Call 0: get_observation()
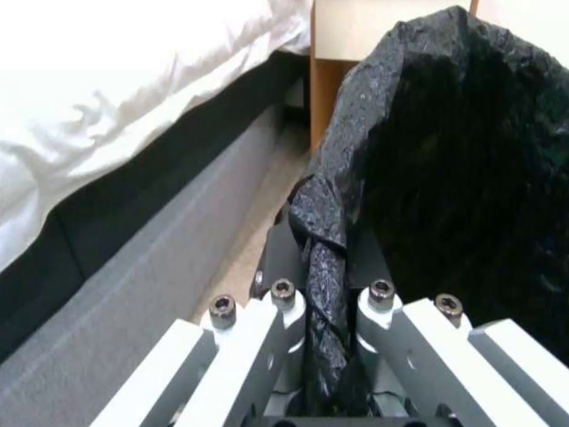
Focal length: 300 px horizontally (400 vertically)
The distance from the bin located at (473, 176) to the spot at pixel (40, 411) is 50 centimetres.
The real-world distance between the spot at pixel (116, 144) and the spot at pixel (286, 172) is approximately 66 centimetres.
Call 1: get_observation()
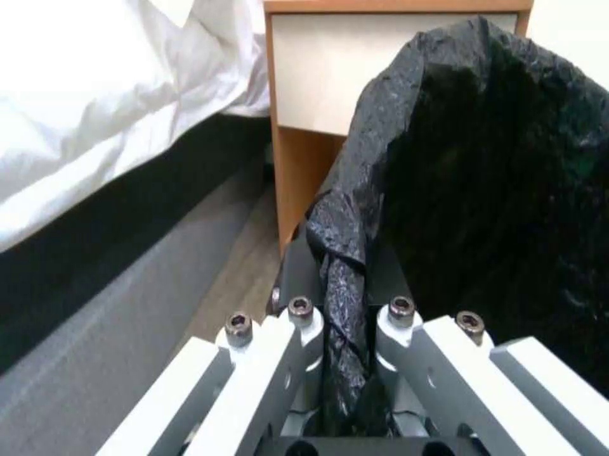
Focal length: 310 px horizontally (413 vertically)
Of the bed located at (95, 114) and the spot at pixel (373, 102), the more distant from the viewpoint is the bed located at (95, 114).
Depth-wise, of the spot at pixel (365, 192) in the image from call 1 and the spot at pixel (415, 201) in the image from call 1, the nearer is the spot at pixel (365, 192) in the image from call 1.
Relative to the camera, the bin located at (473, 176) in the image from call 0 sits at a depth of 18 centimetres.
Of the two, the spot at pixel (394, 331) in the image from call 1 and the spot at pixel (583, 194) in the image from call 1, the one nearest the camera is the spot at pixel (394, 331) in the image from call 1.
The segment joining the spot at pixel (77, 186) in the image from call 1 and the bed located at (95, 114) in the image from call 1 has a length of 6 centimetres.
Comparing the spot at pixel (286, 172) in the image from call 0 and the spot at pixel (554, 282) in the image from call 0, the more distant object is the spot at pixel (286, 172) in the image from call 0.
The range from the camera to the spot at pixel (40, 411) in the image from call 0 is 38 centimetres.
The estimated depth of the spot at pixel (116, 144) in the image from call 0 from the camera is 39 centimetres.
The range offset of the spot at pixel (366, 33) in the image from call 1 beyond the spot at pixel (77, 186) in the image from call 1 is 14 centimetres.
